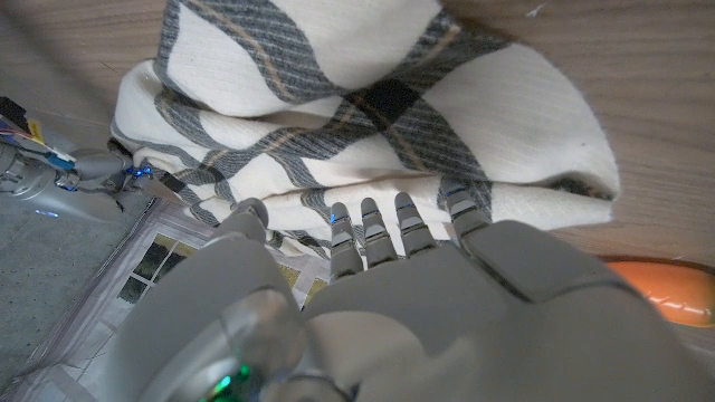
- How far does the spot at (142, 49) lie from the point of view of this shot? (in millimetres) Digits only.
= 228
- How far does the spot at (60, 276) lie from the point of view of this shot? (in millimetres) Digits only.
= 734
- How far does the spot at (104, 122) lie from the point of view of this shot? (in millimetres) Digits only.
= 445
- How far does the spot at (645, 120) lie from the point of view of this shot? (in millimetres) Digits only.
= 123
